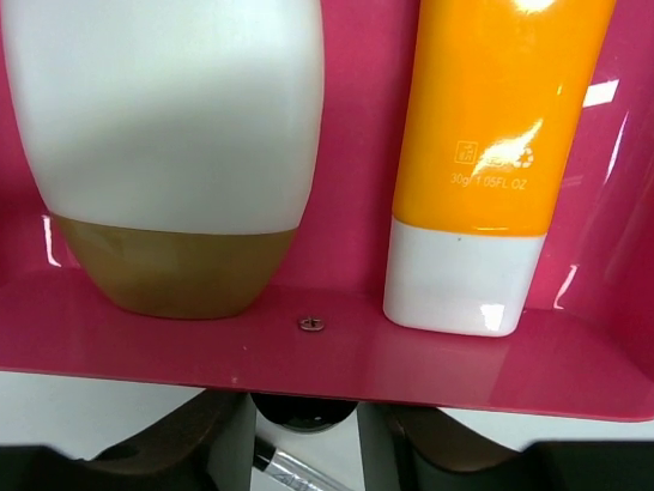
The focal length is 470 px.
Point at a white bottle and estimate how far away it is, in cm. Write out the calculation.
Pixel: (164, 132)
Endpoints: (28, 159), (315, 159)
Apparent span = 315 - 28 = 287 px
Actual span ≈ 5.7 cm
Depth = focal length * actual span / apparent span = 470 * 5.7 / 287 = 9.3 cm
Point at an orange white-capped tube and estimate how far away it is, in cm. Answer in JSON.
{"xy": [488, 157], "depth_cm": 9.5}
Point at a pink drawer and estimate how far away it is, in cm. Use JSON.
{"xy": [308, 355], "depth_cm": 10.6}
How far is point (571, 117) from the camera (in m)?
0.093
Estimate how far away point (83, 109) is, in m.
0.085
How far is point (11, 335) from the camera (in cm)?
10.4
